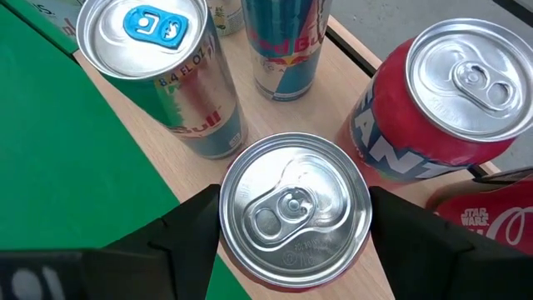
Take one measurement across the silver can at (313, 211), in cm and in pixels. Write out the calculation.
True size ≈ 5.2 cm
Edges: (220, 211), (371, 211)
Apparent size = 371 − 220 = 151 px
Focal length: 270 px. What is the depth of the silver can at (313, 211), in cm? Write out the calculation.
Depth = focal length × true size ÷ apparent size = 270 × 5.2 ÷ 151 = 9.3 cm
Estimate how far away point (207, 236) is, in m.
0.087
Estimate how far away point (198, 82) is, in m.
0.114
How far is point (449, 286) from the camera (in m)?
0.063
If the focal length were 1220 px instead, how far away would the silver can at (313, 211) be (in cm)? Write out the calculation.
Depth = focal length × true size ÷ apparent size = 1220 × 5.2 ÷ 151 = 42.0 cm
